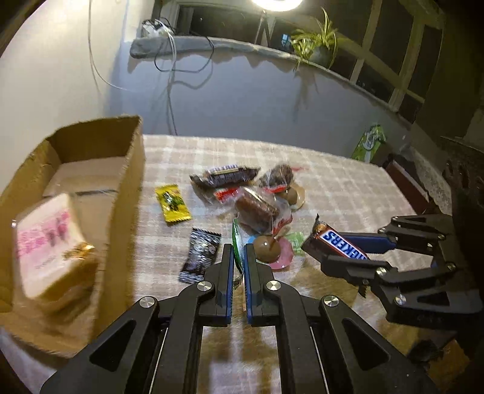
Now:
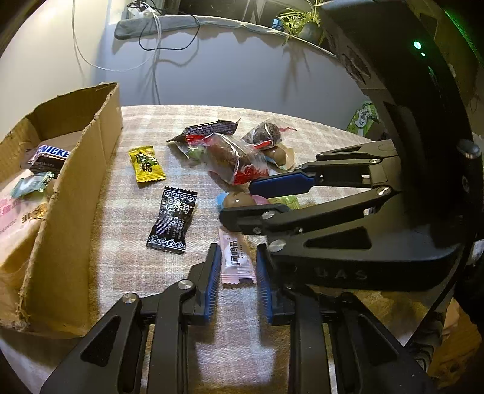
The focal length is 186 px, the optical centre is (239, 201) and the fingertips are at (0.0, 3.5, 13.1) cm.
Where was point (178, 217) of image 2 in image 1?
[206, 256]
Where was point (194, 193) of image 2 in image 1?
[219, 235]
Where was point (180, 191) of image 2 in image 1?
[206, 233]
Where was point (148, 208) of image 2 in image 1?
[177, 246]
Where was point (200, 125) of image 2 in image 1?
[223, 173]
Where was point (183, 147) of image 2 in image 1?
[207, 192]
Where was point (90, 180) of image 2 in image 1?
[124, 220]
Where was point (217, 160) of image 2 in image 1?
[246, 212]
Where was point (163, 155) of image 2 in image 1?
[187, 194]
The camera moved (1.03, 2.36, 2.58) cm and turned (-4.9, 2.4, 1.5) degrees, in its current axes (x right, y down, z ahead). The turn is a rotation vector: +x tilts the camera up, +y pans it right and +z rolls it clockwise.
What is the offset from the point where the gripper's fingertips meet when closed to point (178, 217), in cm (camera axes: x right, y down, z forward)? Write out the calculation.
Match in image 1: (206, 256)
Lens distortion: too large to triangulate
Depth by eye ≈ 13.1 cm
Right of the camera = (x - centre x) × depth / focal length = (178 - 239) × 13.1 / 186 = -4.3 cm
Down from the camera = (y - centre y) × depth / focal length = (217 - 201) × 13.1 / 186 = 1.1 cm
From the fingertips = (right, down, depth) - fingertips = (-4.3, 1.1, 13.1) - (0.0, 3.5, 13.1) = (-4.3, -2.4, 0.0) cm
Between the fingers? no
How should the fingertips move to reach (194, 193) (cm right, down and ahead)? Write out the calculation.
Match in image 1: (219, 235)
Lens distortion: small
With the camera's turn undone = (219, 235) rotated by (4.9, -2.4, -1.5) degrees = (212, 220)
Parallax in y = 220 - 193 = 27 px
Pixels from centre = 220 - 201 = 19 px
Depth = (focal length × move down - pixels from centre × move ahead) / parallax = (186 × 2.36 - 19 × 2.58) / 27 = (438.96 - 49.02) / 27 = 389.94 / 27 = 14.4 cm
Right of the camera = (x - centre x) × depth / focal length = (194 - 239) × 14.4 / 186 = -3.5 cm
Down from the camera = (y - centre y) × depth / focal length = (193 - 201) × 14.4 / 186 = -0.6 cm
From the fingertips = (right, down, depth) - fingertips = (-3.5, -0.6, 14.4) - (0.0, 3.5, 13.1) = (-3.5, -4.1, 1.3) cm
Between the fingers? no
